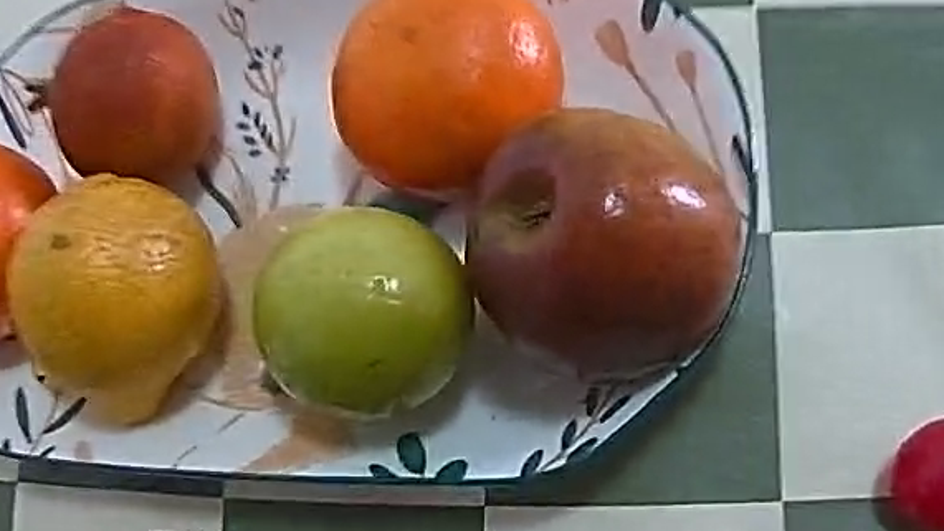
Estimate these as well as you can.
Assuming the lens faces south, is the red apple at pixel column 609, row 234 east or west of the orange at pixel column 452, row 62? west
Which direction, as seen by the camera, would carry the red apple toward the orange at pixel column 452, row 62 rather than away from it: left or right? left
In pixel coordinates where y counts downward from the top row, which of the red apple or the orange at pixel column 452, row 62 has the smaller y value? the orange
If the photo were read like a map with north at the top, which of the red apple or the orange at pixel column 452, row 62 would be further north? the orange
